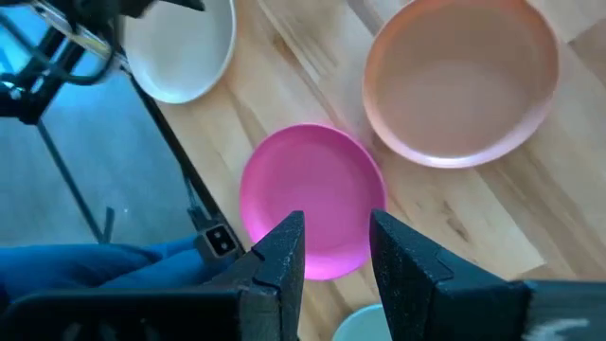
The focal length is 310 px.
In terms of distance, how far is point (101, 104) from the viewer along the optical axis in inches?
67.78

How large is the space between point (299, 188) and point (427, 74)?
207 mm

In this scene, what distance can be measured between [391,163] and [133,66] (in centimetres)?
41.1

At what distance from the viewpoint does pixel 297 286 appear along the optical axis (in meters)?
0.08

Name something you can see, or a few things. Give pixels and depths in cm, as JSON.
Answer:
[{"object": "magenta plate", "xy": [312, 193], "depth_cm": 40.3}]

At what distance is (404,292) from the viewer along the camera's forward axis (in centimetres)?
7.4

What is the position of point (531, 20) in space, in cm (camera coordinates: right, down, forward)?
(21.6, -14.6, 29.4)

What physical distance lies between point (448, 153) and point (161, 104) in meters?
0.43

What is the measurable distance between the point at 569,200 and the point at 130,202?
74.08 inches

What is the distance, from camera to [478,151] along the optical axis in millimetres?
328

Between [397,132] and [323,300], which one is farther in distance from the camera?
[323,300]

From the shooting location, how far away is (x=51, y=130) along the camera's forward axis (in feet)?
6.32

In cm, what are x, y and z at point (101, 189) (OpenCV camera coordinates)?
(-121.4, 11.0, 179.1)

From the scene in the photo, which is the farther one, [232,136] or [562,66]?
[232,136]

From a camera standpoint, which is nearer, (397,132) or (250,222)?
(397,132)

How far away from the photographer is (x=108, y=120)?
1715 millimetres

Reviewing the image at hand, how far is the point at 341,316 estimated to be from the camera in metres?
0.40

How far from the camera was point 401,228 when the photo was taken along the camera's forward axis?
0.287 feet
